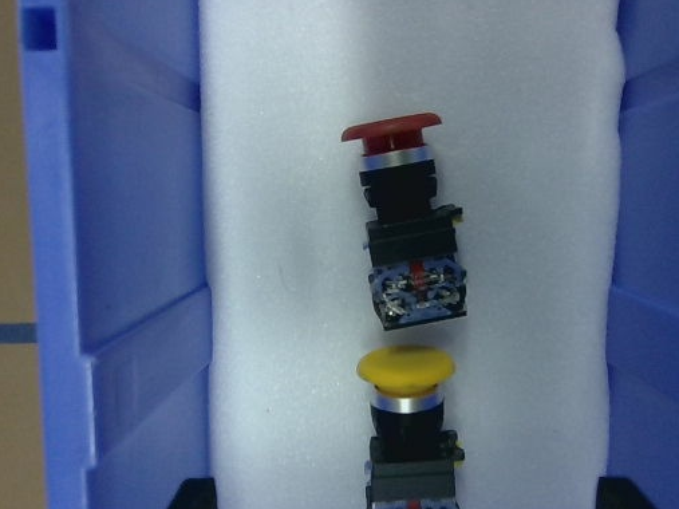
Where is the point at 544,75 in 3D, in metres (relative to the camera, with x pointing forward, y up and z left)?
(0.250, 0.073, -0.083)

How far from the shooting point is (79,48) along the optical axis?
0.533 ft

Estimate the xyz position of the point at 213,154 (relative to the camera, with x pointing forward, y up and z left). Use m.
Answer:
(0.260, 0.041, 0.052)

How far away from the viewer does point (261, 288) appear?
0.266 m

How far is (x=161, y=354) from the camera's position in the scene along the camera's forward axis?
212 mm

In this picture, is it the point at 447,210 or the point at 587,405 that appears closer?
the point at 447,210

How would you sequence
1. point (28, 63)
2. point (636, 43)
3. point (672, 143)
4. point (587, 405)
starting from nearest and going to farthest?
point (28, 63)
point (672, 143)
point (636, 43)
point (587, 405)

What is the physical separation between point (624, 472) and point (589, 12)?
0.186 meters

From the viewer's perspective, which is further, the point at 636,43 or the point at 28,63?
the point at 636,43

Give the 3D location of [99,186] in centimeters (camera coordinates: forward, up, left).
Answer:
(17.4, 1.9, 6.6)

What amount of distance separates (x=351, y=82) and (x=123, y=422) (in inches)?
6.13

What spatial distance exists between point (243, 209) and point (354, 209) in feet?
0.153

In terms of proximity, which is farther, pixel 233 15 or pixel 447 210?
pixel 233 15

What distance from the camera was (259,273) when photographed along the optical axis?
265 millimetres

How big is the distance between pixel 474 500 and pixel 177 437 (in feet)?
0.430

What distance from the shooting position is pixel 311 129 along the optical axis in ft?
0.847

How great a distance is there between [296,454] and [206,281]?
3.34 inches

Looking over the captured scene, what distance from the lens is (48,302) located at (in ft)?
0.525

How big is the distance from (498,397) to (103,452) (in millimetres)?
163

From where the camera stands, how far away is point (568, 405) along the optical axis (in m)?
0.262

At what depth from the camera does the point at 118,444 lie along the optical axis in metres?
0.182

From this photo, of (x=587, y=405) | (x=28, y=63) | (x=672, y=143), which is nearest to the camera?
(x=28, y=63)

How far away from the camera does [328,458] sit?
271 millimetres
